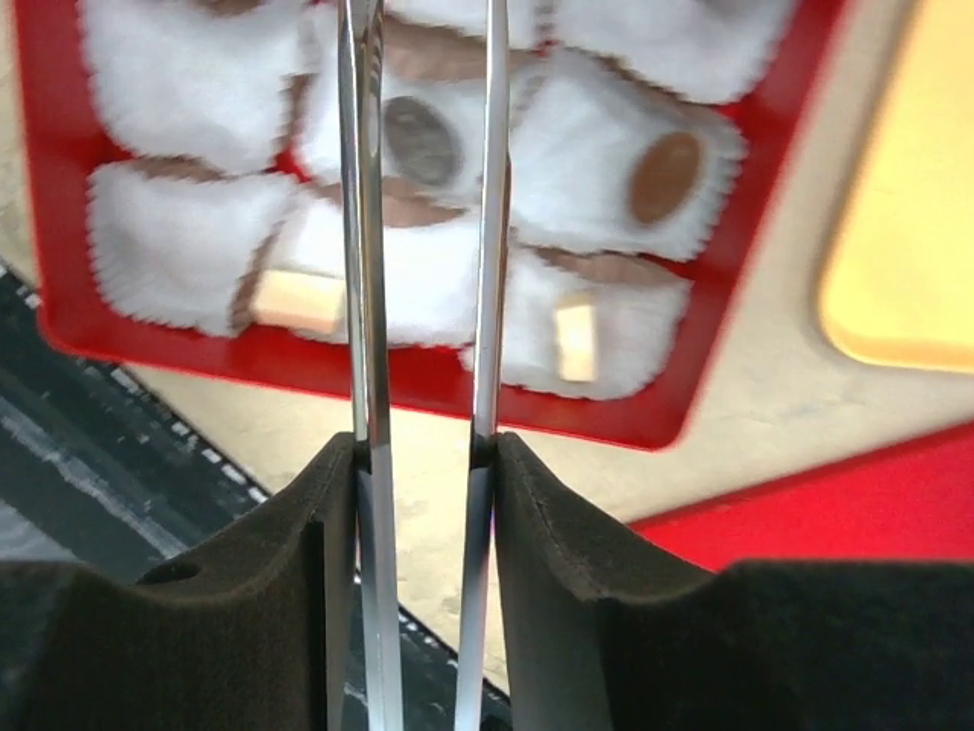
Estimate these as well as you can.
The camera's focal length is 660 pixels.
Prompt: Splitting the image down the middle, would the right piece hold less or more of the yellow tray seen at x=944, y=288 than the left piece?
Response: more

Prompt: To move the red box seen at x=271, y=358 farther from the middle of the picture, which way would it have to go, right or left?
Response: left

